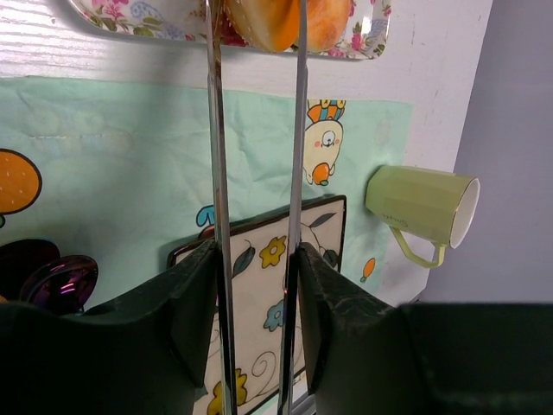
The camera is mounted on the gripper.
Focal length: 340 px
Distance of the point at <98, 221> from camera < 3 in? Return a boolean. False
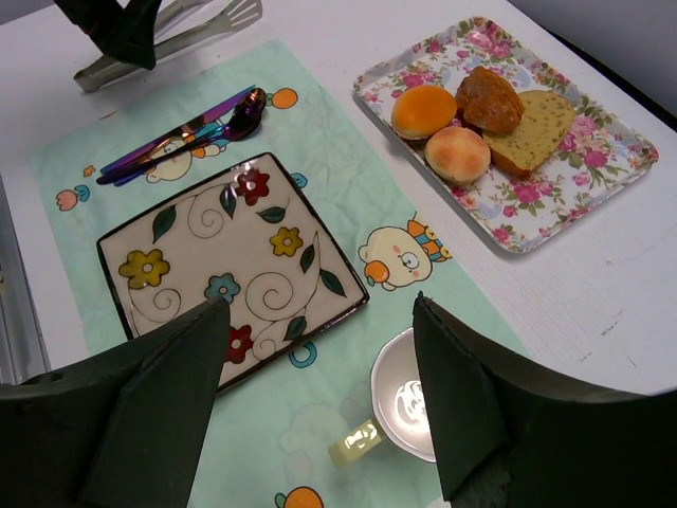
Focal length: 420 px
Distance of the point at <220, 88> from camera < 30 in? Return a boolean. True
